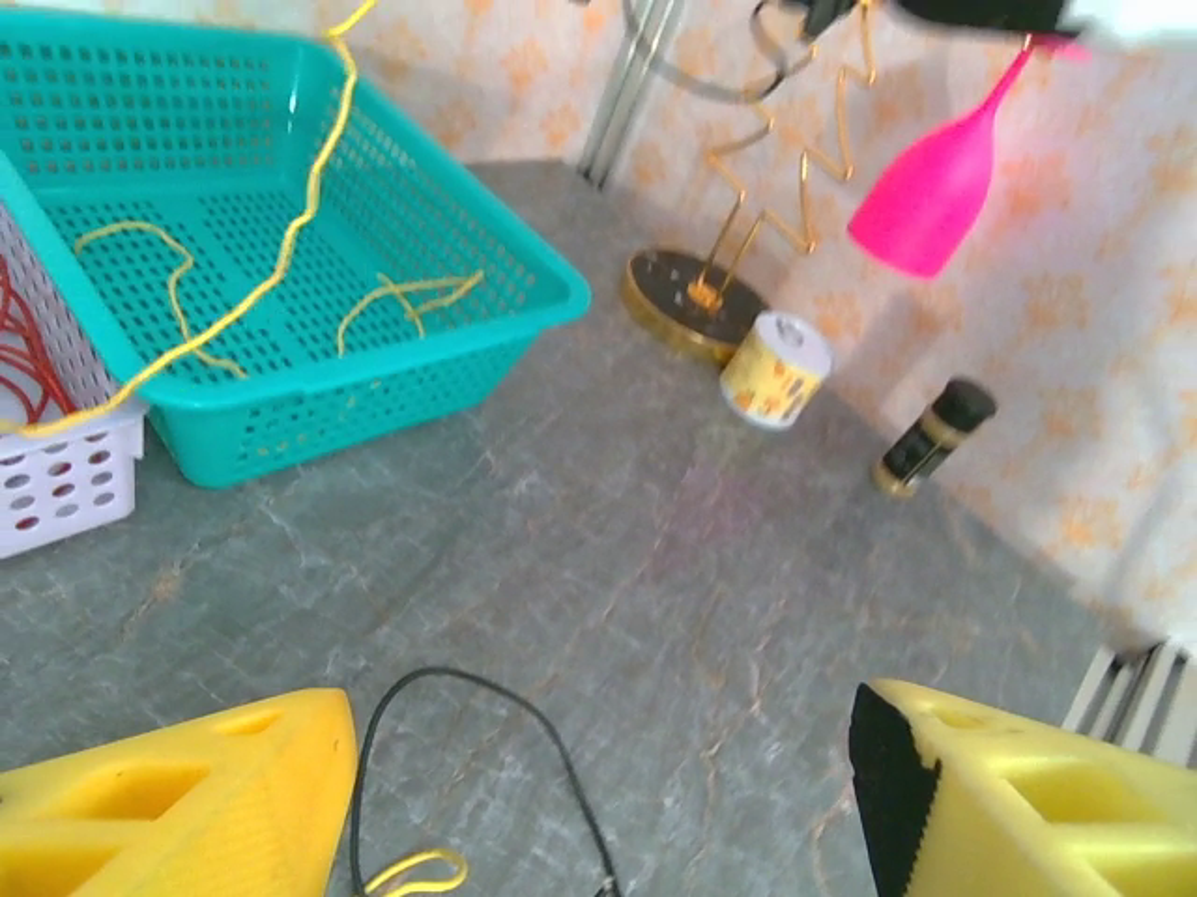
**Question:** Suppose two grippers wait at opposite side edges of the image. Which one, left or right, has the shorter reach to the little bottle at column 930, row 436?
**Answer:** right

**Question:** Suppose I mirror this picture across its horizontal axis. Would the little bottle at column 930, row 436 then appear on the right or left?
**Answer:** right

